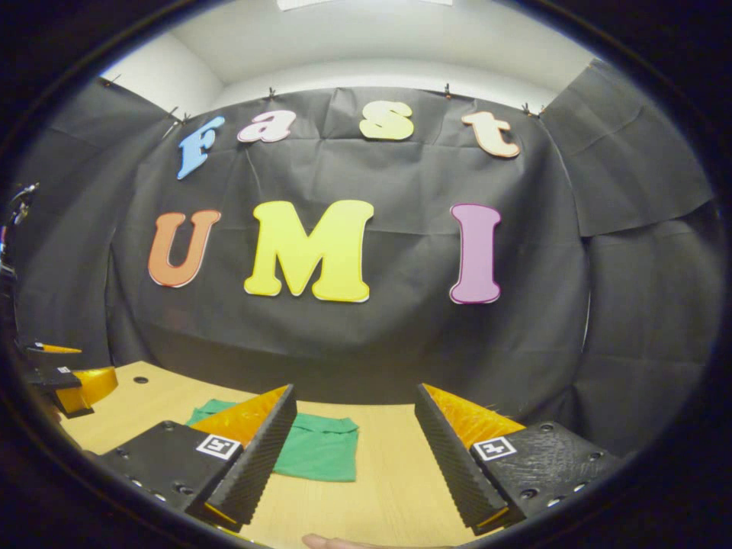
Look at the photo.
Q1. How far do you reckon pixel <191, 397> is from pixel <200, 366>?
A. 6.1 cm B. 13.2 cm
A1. B.

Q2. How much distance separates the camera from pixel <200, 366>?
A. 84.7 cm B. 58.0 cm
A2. B.

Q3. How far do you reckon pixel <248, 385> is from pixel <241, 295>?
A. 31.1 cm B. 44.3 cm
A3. A.

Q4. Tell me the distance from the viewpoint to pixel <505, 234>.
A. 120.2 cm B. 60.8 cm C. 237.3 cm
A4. B.

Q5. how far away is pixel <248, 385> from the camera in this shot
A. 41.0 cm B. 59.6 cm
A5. B.

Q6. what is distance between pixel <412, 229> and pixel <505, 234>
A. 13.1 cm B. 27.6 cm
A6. B.

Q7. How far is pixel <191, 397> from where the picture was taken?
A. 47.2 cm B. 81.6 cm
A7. A.

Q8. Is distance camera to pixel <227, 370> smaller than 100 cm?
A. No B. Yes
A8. B.

